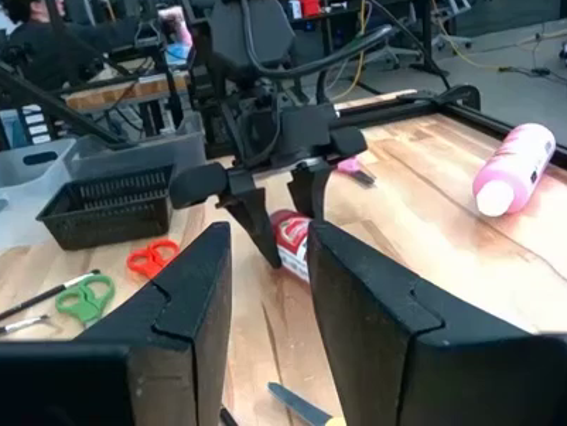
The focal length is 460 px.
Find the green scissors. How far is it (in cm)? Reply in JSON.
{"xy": [77, 303], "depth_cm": 42.8}
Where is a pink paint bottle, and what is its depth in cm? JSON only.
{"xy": [508, 177], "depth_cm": 42.2}
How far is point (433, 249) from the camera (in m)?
0.412
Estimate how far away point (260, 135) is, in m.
0.377
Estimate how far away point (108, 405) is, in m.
0.034
